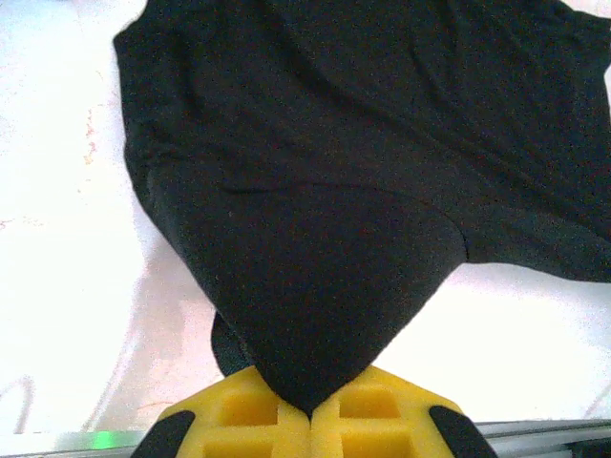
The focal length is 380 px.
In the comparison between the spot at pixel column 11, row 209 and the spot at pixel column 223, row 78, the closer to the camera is the spot at pixel column 11, row 209.
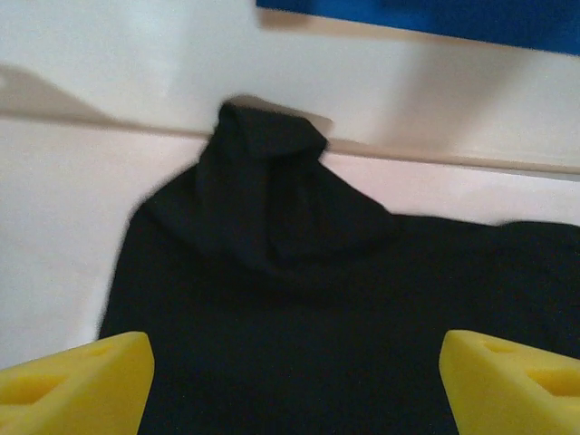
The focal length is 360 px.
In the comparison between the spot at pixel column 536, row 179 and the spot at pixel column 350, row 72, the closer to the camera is the spot at pixel column 350, row 72.
